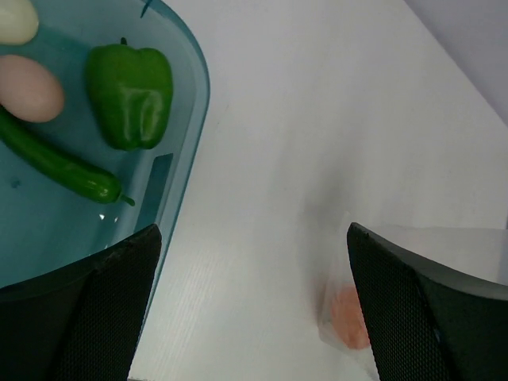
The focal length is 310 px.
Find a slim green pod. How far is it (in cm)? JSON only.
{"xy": [59, 163], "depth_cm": 26.9}
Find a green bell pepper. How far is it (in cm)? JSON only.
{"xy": [131, 83], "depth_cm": 26.1}
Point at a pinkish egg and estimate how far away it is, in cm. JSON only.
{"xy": [30, 87], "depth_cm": 25.1}
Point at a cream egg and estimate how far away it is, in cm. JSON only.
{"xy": [16, 20], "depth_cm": 25.1}
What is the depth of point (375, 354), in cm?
11.5
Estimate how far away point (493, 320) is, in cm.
5.8
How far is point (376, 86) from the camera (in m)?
0.521
